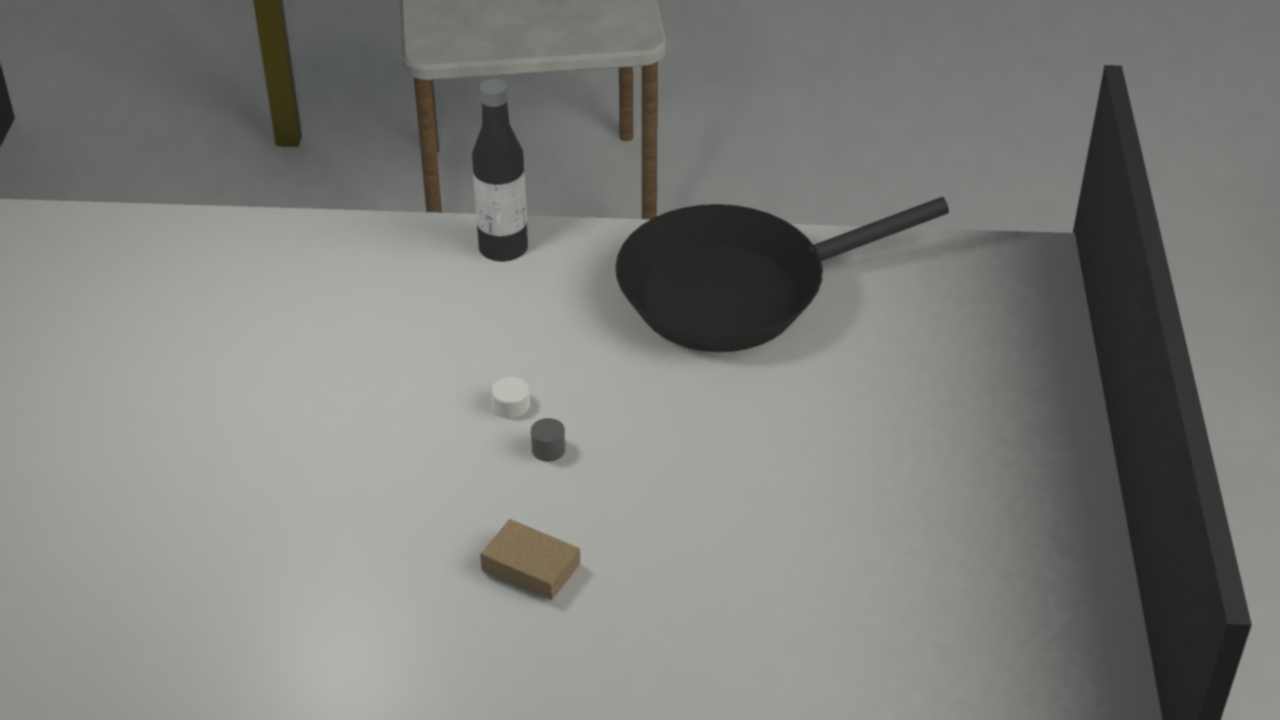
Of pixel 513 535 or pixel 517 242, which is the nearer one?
pixel 513 535

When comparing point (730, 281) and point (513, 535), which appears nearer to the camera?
point (513, 535)

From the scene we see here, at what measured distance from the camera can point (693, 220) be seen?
2341mm

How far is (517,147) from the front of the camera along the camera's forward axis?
2.25 meters

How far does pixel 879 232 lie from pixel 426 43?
1.21 m

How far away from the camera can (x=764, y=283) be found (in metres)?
2.30

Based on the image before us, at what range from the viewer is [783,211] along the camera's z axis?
365.6 centimetres

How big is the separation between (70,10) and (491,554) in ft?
8.64

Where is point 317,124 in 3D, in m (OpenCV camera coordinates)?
(-0.638, -0.466, 3.862)

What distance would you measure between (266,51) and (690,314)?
1.68 meters

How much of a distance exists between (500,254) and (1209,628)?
990mm

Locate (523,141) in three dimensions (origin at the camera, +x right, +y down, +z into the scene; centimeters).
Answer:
(-22.8, -42.8, 382.0)

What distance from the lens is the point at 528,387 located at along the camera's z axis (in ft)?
7.01

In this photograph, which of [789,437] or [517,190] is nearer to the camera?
[789,437]

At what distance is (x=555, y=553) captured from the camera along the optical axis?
76.96 inches

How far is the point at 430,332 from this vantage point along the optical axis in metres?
2.24

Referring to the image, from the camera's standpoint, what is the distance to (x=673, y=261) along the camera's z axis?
2327 mm
